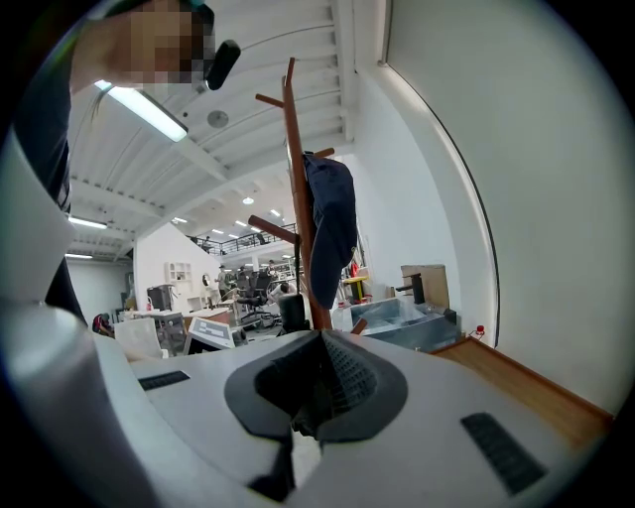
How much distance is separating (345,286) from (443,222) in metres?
2.476

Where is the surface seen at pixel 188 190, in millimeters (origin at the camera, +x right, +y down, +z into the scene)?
(-2672, -1302, 2340)

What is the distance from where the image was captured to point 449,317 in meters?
0.533

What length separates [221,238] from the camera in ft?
13.342

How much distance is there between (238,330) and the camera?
0.216 metres

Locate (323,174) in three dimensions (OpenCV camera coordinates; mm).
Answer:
(8, -136, 235)

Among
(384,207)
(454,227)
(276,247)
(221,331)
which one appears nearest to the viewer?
(221,331)

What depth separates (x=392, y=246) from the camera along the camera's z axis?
1431 mm

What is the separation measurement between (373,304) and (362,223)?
210.6 centimetres

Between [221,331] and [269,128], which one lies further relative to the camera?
[269,128]

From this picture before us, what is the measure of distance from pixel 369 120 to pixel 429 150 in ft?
3.115

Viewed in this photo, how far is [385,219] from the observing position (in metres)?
1.488

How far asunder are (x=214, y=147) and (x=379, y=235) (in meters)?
2.687

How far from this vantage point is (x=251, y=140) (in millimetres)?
1784

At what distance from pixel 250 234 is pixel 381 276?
11.619ft

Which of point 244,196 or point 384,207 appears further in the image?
point 244,196

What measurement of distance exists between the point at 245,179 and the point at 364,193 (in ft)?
6.404

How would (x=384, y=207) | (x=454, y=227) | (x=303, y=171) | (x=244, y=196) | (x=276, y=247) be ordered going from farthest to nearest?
1. (x=276, y=247)
2. (x=244, y=196)
3. (x=384, y=207)
4. (x=454, y=227)
5. (x=303, y=171)

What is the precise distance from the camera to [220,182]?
7.210 ft

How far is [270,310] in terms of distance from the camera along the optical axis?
345.6cm

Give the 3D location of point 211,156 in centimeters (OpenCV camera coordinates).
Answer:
(-168.0, -154.4, 179.8)

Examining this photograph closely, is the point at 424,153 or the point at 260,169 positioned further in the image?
the point at 260,169

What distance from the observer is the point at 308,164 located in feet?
0.864
